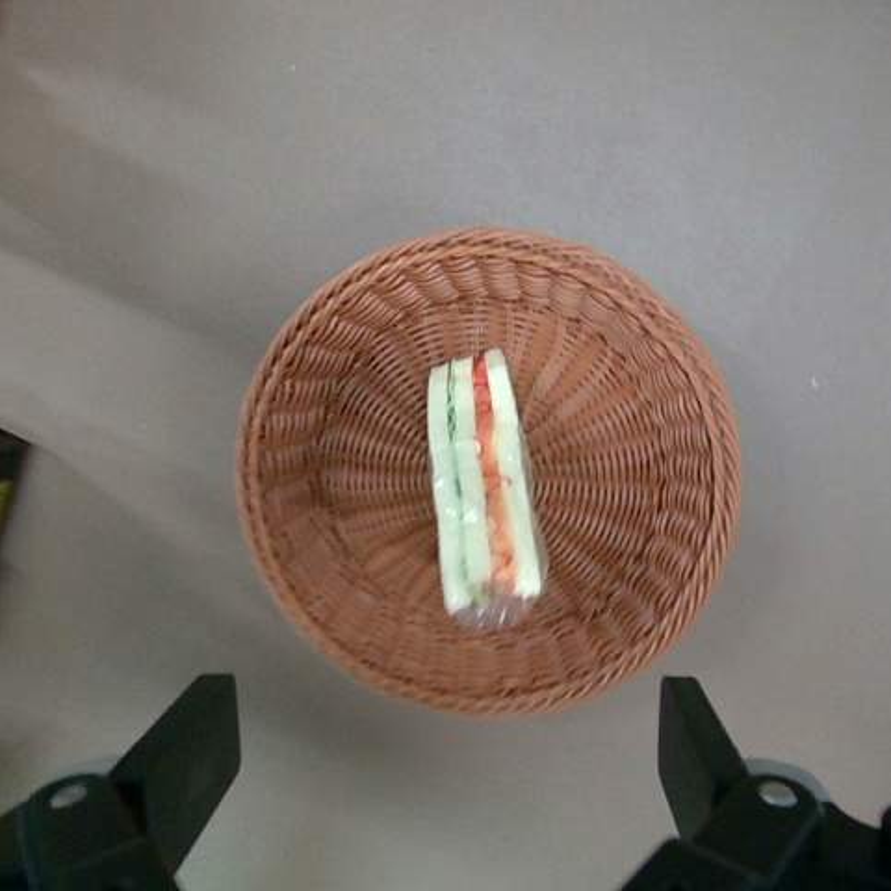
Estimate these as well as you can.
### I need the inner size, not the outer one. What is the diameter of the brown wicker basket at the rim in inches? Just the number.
10.7

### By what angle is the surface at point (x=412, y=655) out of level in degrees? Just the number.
56

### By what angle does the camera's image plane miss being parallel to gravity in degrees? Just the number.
75

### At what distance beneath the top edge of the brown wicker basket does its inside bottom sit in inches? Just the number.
1.7

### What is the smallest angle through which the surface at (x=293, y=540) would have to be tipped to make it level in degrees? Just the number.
62

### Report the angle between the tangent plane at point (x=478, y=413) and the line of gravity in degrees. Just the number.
44

